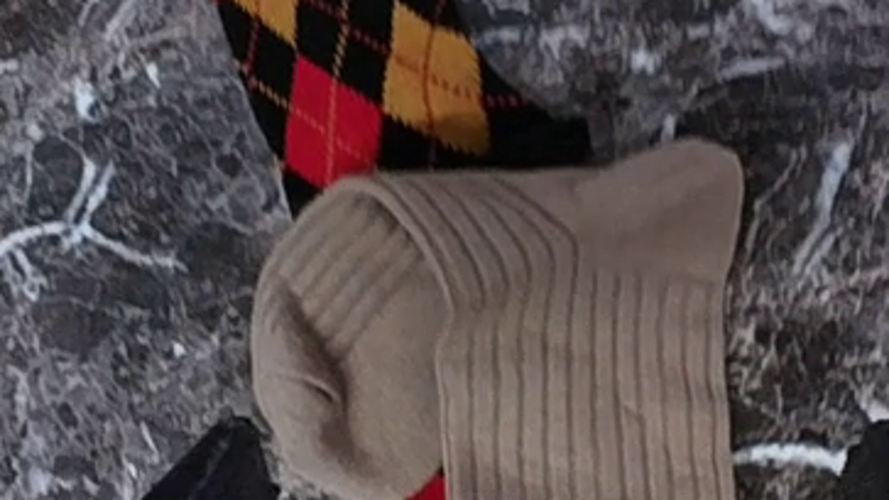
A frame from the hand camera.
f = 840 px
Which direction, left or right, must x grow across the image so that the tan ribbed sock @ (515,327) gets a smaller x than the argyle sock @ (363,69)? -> left
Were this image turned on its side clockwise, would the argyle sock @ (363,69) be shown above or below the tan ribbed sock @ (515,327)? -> above
